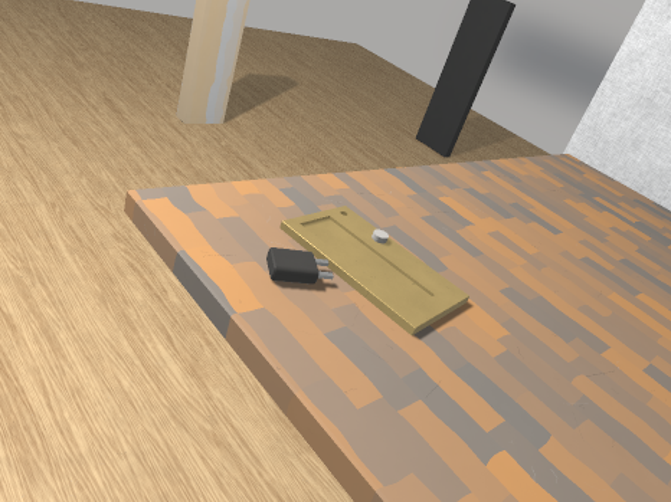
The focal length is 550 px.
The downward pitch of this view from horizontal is 31 deg.
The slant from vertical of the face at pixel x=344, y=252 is 84 deg.
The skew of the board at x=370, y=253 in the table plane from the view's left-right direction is 44 deg.
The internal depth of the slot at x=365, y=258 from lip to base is 0.4 cm.
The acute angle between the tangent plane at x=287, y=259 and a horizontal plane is 1 deg.
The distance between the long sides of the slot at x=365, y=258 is 5.1 cm.
